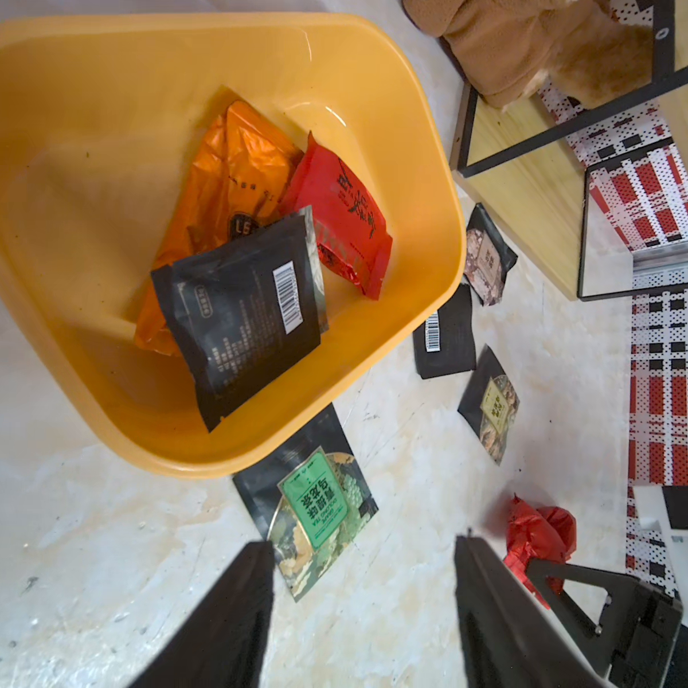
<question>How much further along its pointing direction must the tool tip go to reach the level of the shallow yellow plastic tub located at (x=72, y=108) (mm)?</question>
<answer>121 mm</answer>
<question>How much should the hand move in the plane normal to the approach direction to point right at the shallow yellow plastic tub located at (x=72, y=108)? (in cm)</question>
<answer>12.0 cm to the left and 9.6 cm up</answer>
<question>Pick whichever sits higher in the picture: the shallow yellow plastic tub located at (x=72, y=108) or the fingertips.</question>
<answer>the shallow yellow plastic tub located at (x=72, y=108)</answer>
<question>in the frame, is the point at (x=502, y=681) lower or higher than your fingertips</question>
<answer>lower</answer>
